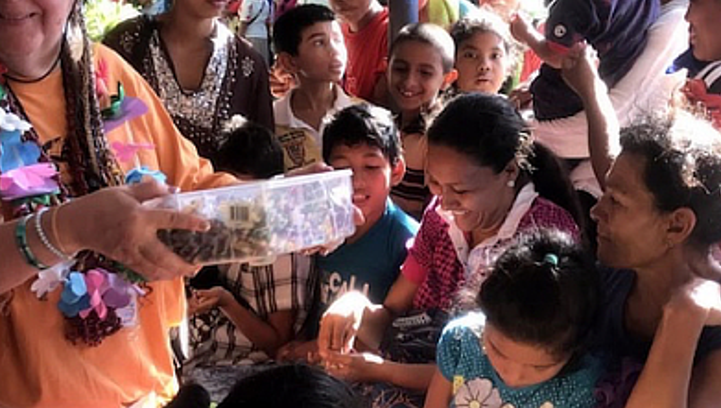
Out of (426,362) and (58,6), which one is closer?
(58,6)

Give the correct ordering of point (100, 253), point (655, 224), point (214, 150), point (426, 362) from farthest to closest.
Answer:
point (214, 150) → point (426, 362) → point (655, 224) → point (100, 253)

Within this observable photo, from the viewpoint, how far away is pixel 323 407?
1.55 meters

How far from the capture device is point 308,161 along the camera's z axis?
3529mm

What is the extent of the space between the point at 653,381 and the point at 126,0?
9.26 metres

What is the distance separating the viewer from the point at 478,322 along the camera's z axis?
2.30 meters

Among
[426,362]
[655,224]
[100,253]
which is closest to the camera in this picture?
[100,253]

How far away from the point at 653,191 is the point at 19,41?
1.22m

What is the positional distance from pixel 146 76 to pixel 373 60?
3.83 ft

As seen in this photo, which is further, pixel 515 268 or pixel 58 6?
pixel 515 268

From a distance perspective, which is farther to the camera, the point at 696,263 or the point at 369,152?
the point at 369,152

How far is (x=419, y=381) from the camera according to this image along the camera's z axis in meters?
2.61

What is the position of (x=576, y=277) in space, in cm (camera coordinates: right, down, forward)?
(44, 15, 211)

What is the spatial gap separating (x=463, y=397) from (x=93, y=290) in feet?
3.18

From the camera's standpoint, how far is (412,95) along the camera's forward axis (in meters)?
3.52

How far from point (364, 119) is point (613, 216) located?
1014 millimetres

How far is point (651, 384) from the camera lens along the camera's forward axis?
190 cm

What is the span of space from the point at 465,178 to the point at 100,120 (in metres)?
1.12

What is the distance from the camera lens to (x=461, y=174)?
260 cm

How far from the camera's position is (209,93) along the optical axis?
3361 mm

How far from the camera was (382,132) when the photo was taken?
2.94 meters

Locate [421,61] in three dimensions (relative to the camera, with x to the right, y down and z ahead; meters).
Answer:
(0.20, -0.48, 3.50)

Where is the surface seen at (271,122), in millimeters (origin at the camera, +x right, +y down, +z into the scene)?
(-303, -278, 3556)
